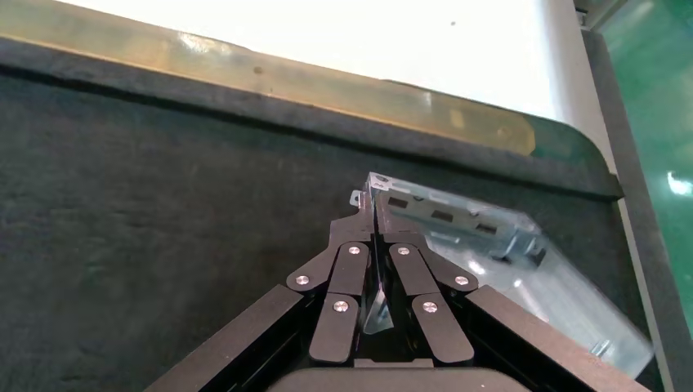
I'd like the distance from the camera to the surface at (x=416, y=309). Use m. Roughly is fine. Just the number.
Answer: 0.09
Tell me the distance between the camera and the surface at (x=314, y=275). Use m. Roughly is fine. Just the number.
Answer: 0.10
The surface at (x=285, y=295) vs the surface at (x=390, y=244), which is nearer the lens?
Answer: surface at (x=285, y=295)
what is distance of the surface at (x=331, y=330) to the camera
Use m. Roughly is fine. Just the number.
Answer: 0.08
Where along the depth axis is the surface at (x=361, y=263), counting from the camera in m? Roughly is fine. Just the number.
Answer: 0.11
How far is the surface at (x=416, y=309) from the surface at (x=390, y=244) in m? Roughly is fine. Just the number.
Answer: 0.04
